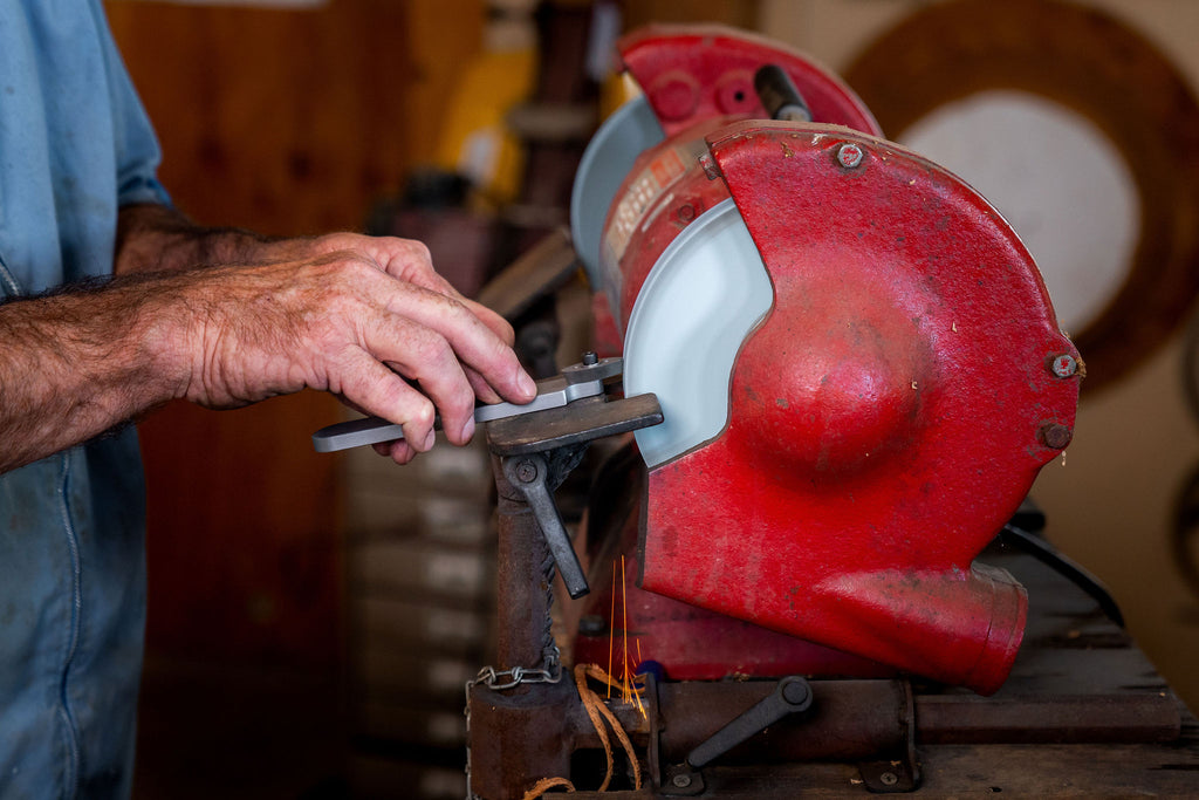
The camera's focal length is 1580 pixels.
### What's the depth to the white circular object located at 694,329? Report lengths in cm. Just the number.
77.7

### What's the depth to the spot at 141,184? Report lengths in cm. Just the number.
105.6

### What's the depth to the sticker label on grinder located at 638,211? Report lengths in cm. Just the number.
88.8

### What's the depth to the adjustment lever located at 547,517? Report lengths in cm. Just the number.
76.8

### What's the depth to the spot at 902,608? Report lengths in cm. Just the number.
78.3

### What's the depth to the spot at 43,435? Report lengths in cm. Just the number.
77.1

